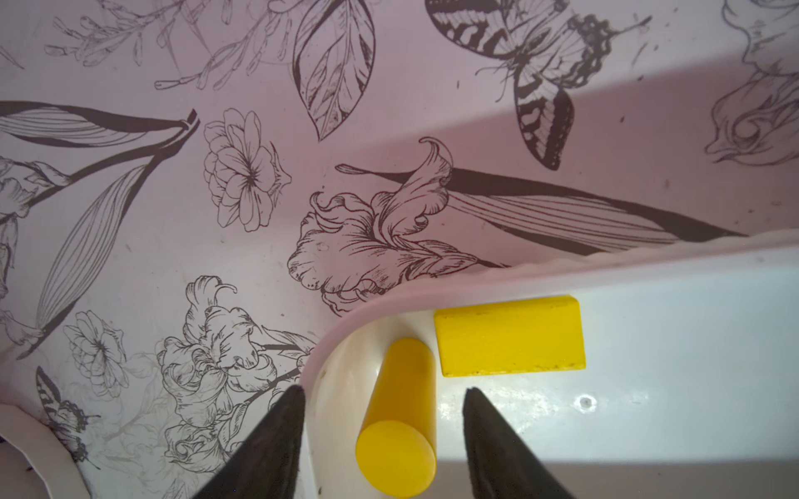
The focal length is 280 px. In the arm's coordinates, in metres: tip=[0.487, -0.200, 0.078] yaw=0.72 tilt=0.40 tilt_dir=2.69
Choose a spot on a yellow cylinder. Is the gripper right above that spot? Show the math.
Yellow cylinder: pixel (395, 448)
Going straight down, the gripper lands at: (402, 336)
Gap right in the image ~ 0.003 m
Gap up in the image ~ -0.018 m
Image right, in the arm's axes = (cos(yaw), sin(yaw)) = (cos(0.72), sin(0.72)) = (0.752, 0.659)
Image up, in the arm's axes = (-sin(yaw), cos(yaw)) = (-0.659, 0.752)
Move = gap right * image right + gap up * image up = 0.003 * (0.752, 0.659) + (-0.018) * (-0.659, 0.752) = (0.014, -0.012) m
Goal = tip + move = (0.487, -0.200) + (0.014, -0.012) = (0.501, -0.212) m
Distance to move = sqrt(0.014**2 + (-0.012)**2) = 0.018 m
Lined up (within 0.02 m)? 0.018 < 0.02, so yes
